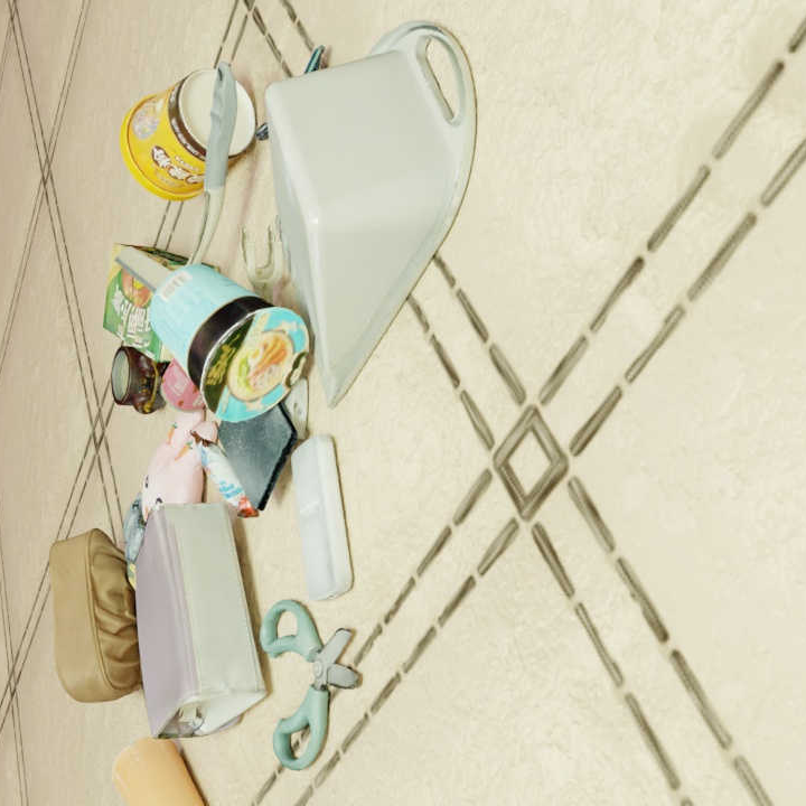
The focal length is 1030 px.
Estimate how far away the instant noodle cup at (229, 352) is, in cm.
90.3
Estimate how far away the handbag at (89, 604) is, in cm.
125.1
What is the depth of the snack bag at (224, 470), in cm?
100.7
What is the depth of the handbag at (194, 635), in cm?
101.2
